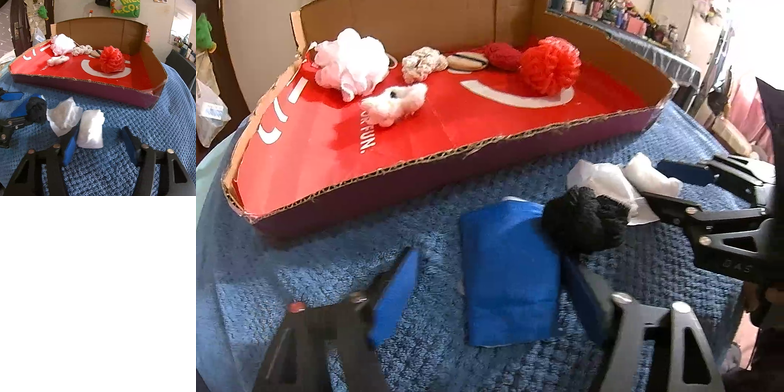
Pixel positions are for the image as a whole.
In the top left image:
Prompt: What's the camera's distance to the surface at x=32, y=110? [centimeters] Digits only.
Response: 10.6

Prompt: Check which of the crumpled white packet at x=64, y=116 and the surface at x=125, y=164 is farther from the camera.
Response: crumpled white packet at x=64, y=116

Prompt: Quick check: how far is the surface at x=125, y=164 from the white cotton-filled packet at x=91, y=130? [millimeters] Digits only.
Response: 60

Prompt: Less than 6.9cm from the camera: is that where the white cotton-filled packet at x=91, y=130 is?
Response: No

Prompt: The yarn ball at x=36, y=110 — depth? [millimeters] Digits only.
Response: 112

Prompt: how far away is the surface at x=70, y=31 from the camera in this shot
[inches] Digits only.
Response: 11.6

